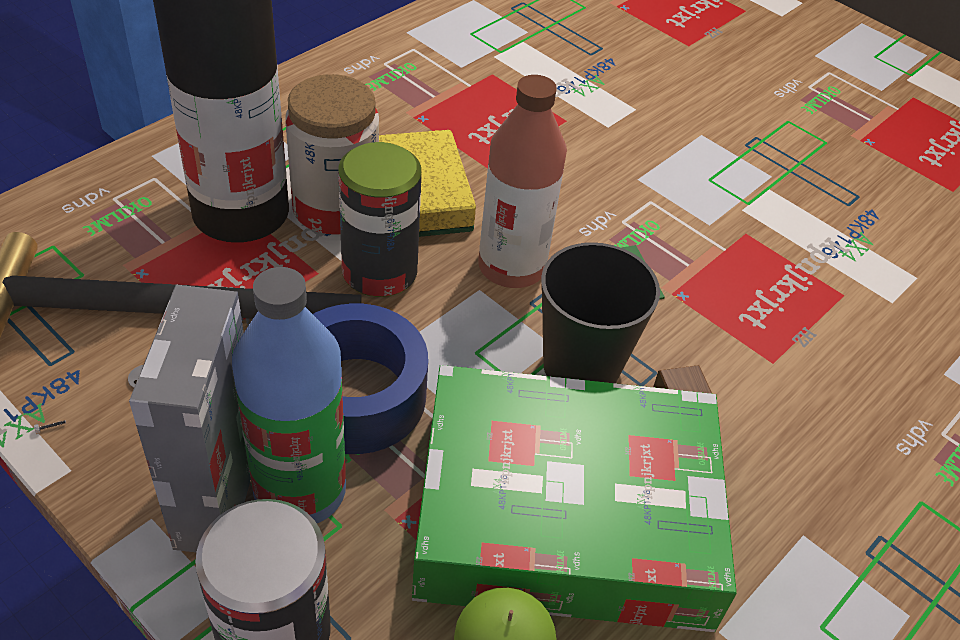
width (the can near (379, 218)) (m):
0.064
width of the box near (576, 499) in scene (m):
0.208
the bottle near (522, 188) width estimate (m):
0.060
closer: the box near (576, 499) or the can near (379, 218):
box
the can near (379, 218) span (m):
0.132
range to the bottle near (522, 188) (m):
0.818
